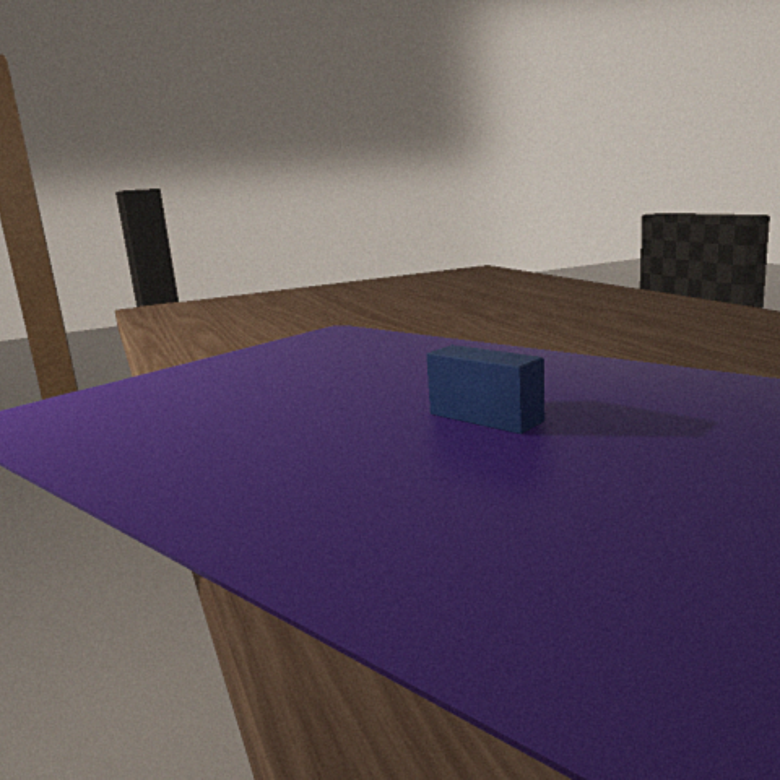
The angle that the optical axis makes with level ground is 16 degrees.
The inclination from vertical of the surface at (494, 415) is 0 degrees.
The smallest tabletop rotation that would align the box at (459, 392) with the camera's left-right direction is 44 degrees.
